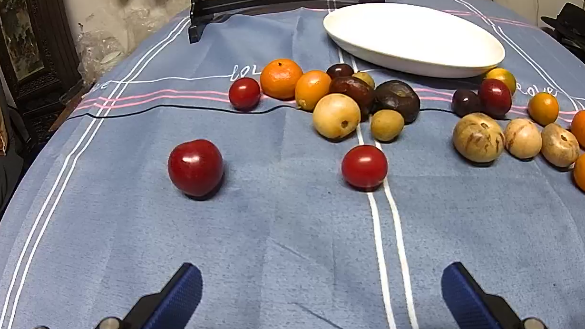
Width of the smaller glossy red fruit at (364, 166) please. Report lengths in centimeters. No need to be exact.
Looks like 3 centimeters.
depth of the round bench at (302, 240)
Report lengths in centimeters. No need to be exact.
18 centimeters.
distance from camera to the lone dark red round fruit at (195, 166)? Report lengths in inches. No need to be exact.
The camera is 7 inches from the lone dark red round fruit at (195, 166).
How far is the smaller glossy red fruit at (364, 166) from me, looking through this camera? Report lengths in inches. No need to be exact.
Close to 8 inches.
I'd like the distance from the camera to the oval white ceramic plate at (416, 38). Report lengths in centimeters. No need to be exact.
39 centimeters.
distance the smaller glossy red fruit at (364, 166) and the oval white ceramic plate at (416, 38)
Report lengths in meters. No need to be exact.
Estimated: 0.31 meters.
